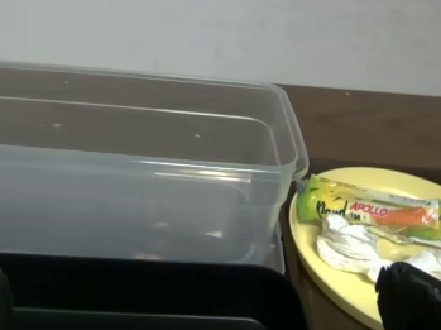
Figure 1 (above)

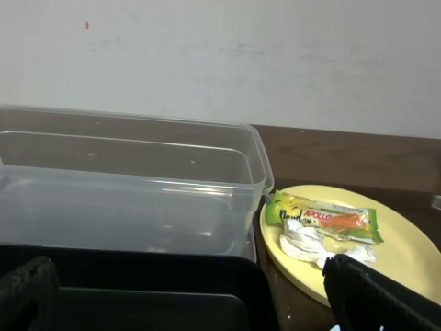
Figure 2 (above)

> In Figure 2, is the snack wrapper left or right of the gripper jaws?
Right.
